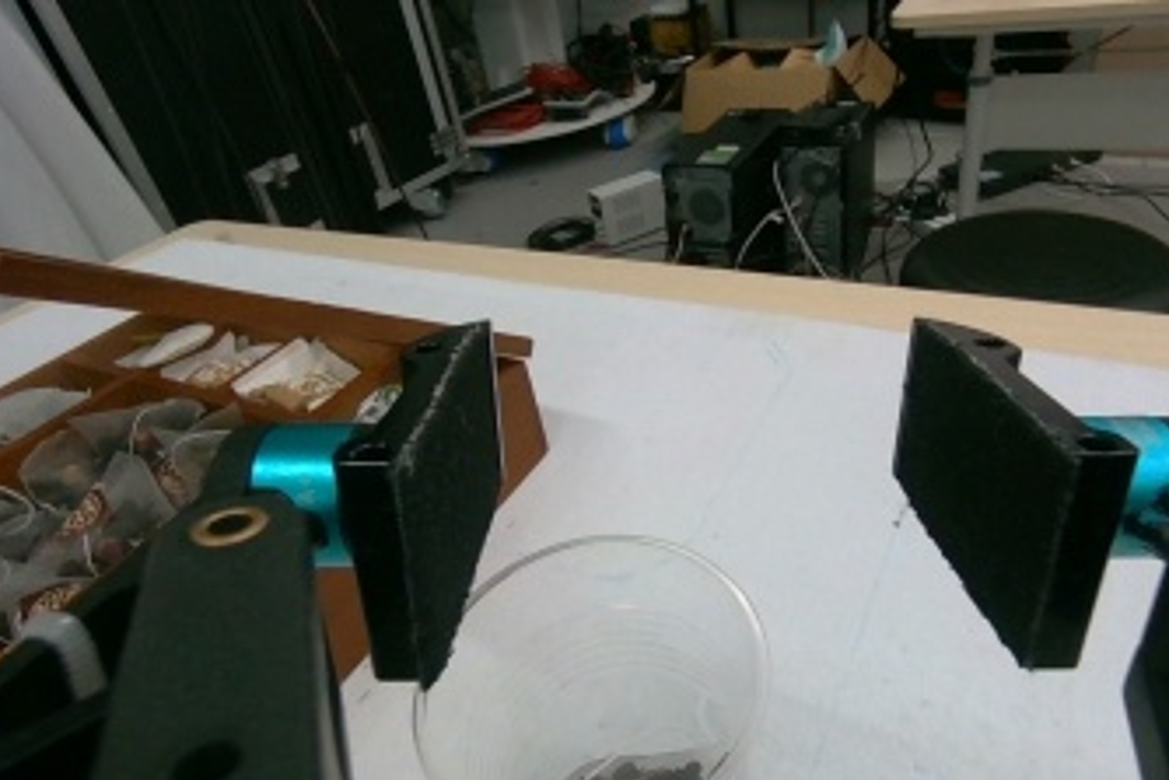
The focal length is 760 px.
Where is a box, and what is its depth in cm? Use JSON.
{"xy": [757, 75], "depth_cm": 234.5}
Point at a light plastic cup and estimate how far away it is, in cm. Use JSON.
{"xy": [596, 690], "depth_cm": 18.8}
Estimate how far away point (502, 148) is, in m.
2.960
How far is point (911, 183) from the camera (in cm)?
205.4
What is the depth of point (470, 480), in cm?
10.1
